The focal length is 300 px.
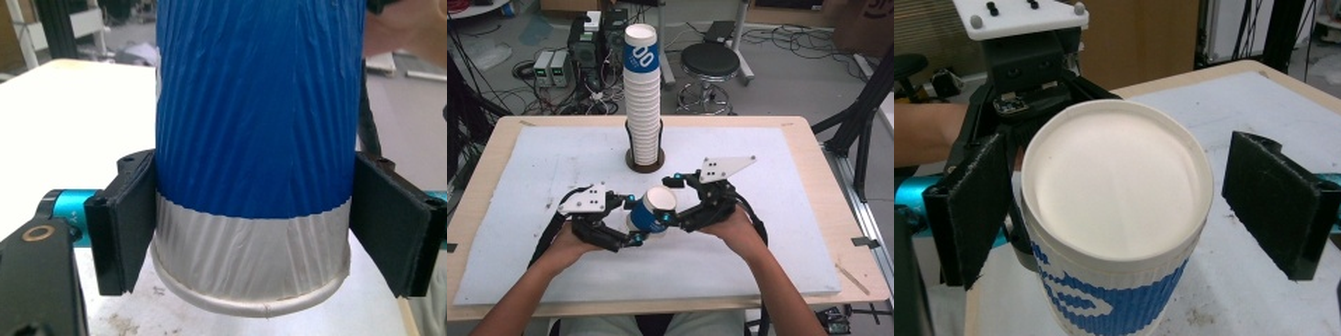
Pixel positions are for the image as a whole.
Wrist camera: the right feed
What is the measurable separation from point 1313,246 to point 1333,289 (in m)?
0.24

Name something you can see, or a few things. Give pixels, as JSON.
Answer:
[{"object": "cup", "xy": [1115, 203]}]

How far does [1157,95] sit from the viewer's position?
1.799 feet

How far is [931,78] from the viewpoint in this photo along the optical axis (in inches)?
86.70

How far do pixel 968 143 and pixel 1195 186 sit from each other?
0.408 ft

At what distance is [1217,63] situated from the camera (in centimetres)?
197.0

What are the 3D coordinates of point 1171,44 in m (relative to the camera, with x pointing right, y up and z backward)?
(0.325, 0.757, -1.882)

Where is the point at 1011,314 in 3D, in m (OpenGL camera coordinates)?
(-0.091, -0.126, -0.254)

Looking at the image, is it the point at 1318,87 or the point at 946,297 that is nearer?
the point at 946,297

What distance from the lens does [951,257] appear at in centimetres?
6.4

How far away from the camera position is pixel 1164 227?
0.08m

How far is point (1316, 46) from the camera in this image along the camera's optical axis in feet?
7.66

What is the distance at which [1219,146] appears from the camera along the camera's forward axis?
41.6cm

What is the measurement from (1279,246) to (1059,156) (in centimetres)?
6.6

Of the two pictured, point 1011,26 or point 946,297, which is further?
point 946,297

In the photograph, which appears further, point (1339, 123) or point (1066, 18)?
point (1339, 123)

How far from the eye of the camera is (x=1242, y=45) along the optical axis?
129.3cm

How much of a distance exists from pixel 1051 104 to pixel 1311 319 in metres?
0.25
